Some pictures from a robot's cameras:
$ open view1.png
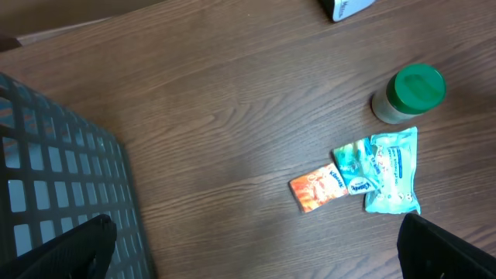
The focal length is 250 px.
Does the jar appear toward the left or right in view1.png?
right
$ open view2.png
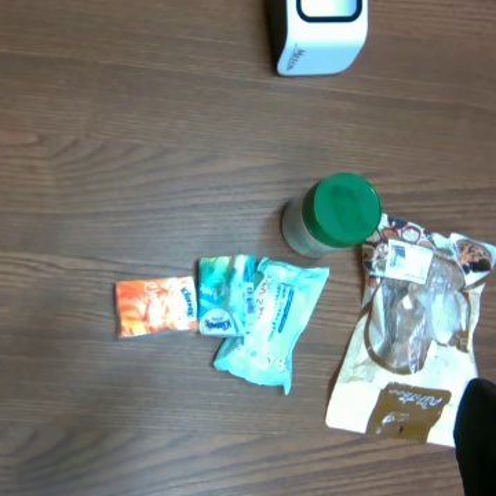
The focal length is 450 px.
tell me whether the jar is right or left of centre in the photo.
right
